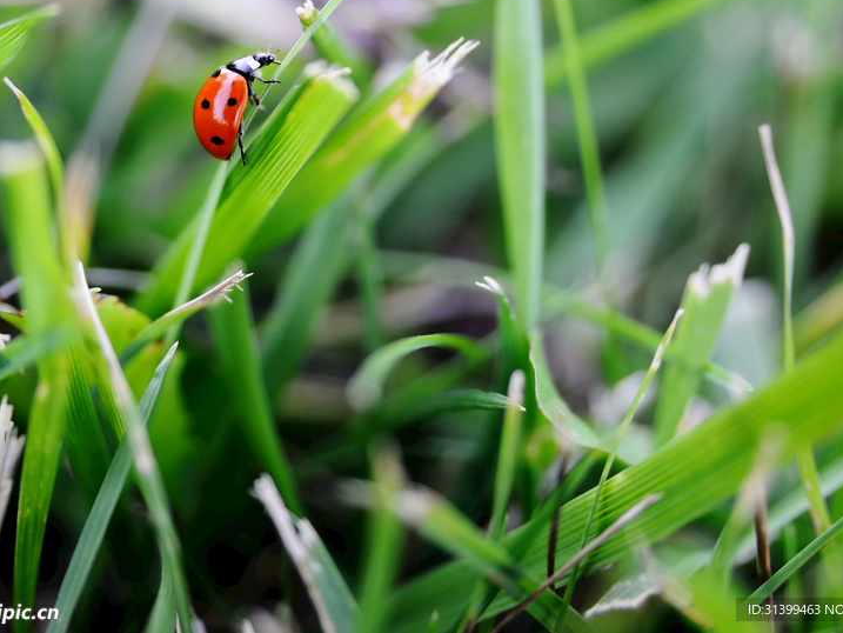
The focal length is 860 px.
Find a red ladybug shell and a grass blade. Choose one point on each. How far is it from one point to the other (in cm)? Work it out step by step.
Red ladybug shell: pixel (220, 112), depth ≈ 5.9 cm
Grass blade: pixel (102, 511), depth ≈ 4.7 cm
Gap across the image ≈ 2.4 cm
Depth gap = 5.9 - 4.7 = 1.2 cm
Total distance = √(gap across the image² + depth gap²) = √(2.4² + 1.2²) = 2.7 cm
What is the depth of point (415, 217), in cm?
8.5
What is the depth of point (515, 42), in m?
0.062
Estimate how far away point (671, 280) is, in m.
0.084
